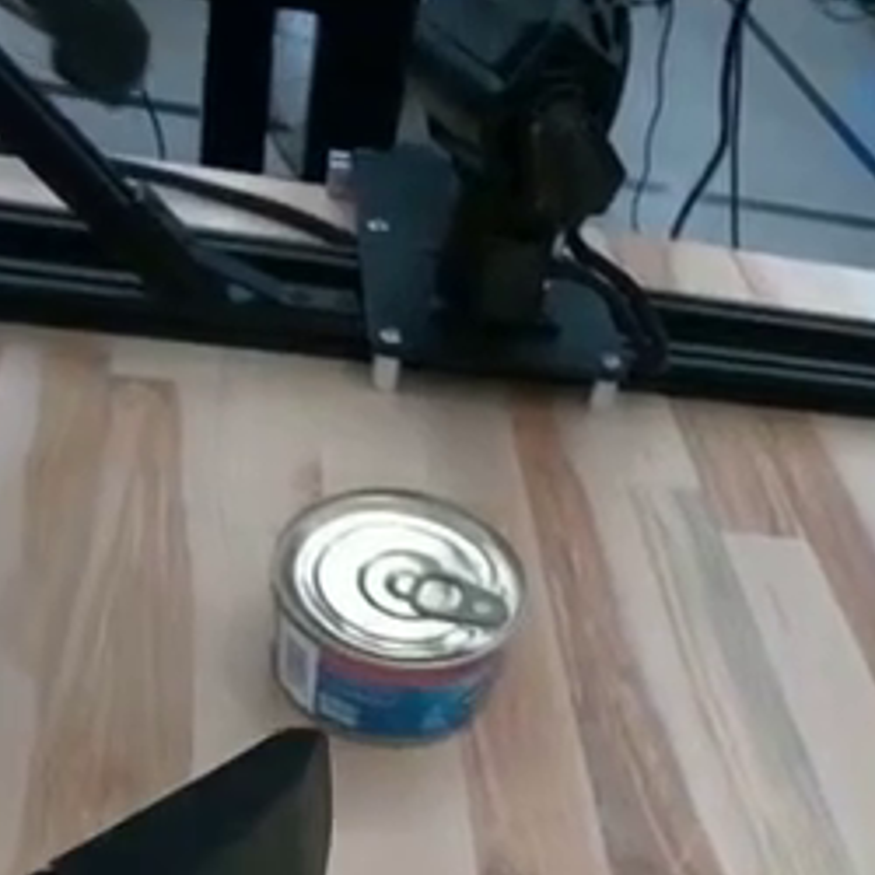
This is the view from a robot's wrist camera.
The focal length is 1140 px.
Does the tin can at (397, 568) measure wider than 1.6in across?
Yes

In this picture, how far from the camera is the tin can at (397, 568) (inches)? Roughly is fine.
15

